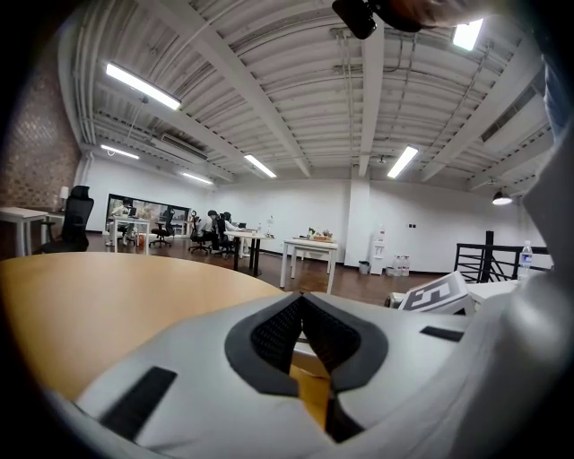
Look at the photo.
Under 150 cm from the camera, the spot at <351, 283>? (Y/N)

N.

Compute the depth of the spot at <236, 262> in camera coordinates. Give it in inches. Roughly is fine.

87 in.

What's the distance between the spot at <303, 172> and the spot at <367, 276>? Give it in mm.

3317 mm.

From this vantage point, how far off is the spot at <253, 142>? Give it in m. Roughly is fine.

2.73 m.

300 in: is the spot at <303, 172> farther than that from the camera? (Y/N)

N.

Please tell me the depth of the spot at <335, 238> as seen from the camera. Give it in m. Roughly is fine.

3.64 m.

